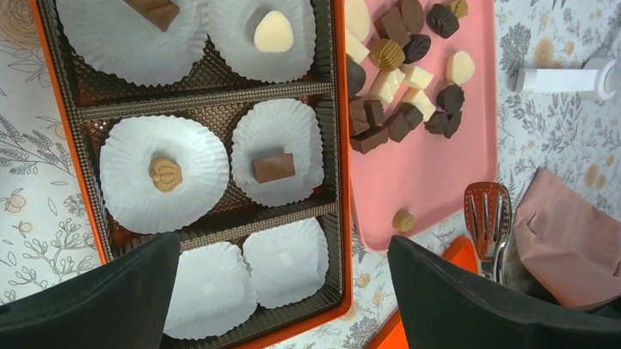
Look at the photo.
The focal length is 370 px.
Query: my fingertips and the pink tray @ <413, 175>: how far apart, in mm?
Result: 313 mm
